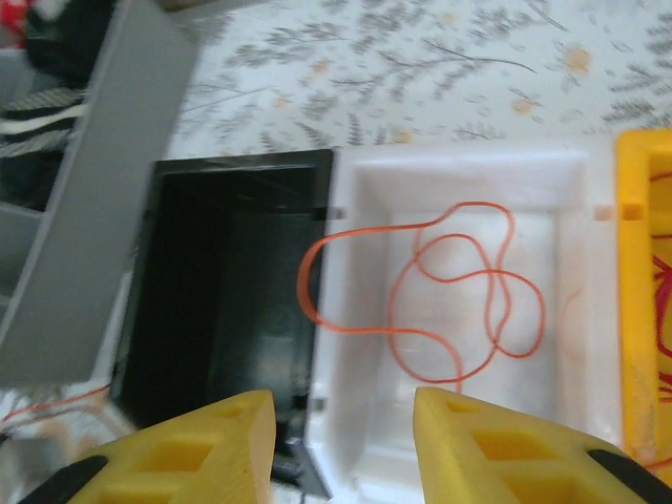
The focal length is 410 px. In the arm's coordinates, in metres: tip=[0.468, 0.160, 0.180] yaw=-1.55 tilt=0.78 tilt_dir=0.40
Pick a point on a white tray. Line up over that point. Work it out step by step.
White tray: pixel (567, 179)
Where the gripper would land: (435, 380)
Offset right in the picture: about 0.073 m
Offset up in the picture: about 0.088 m
Picture right, in the arm's axes = (cos(yaw), sin(yaw)) = (cos(-1.55), sin(-1.55)) = (0.021, -1.000)
Picture up, in the arm's axes = (-sin(yaw), cos(yaw)) = (1.000, 0.021)
Move = offset right * picture right + offset up * picture up = 0.073 * (0.021, -1.000) + 0.088 * (1.000, 0.021) = (0.090, -0.071) m
New position = tip + move = (0.468, 0.160) + (0.090, -0.071) = (0.558, 0.089) m
Length of the move = sqrt(0.090^2 + (-0.071)^2) = 0.115 m
Already lined up (within 0.02 m)? 0.115 >= 0.02, so no
